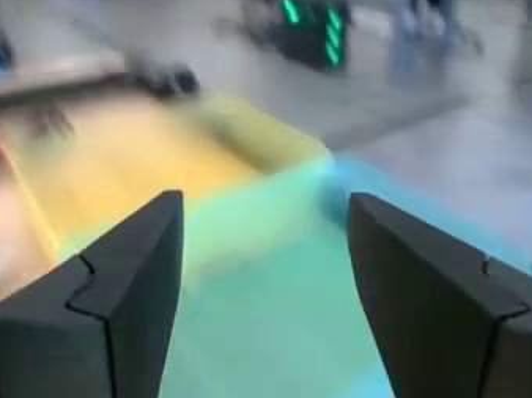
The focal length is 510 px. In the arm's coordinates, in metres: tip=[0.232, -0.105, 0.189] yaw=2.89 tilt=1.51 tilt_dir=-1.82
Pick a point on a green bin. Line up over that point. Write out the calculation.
Green bin: at (273, 304)
Going straight down, the gripper lands: below the image
Error right in the image ≈ 0.023 m
Error up in the image ≈ 0.193 m
Image right, in the arm's axes = (cos(yaw), sin(yaw)) = (cos(2.89), sin(2.89)) = (-0.969, 0.249)
Image up, in the arm's axes = (-sin(yaw), cos(yaw)) = (-0.249, -0.969)
Move = error right · image right + error up · image up = 0.023 · (-0.969, 0.249) + 0.193 · (-0.249, -0.969) = (-0.070, -0.181) m
Goal = tip + move = (0.232, -0.105) + (-0.070, -0.181) = (0.162, -0.286) m
Distance to move = √((-0.070)² + (-0.181)²) = 0.194 m
Lined up already (within 0.02 m)? 0.194 ≥ 0.02, so no
